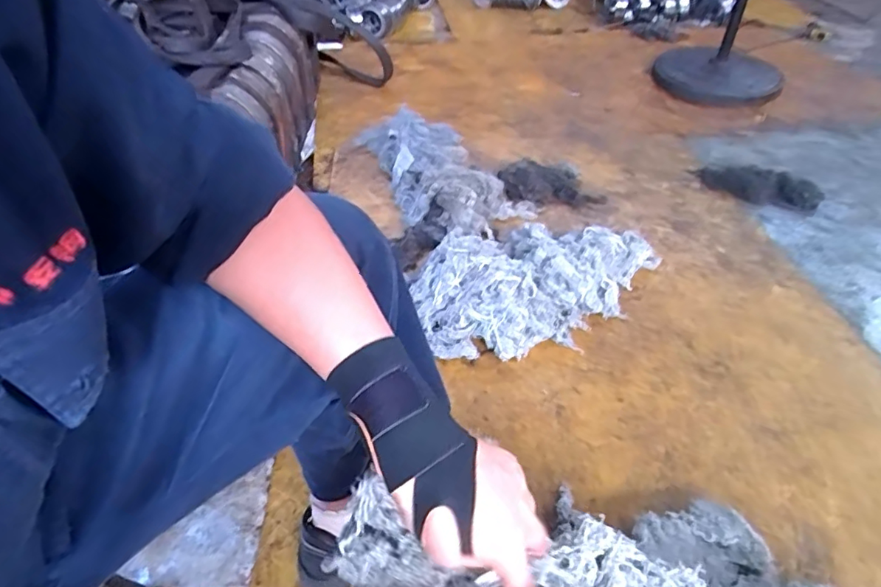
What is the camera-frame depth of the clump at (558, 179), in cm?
129.9
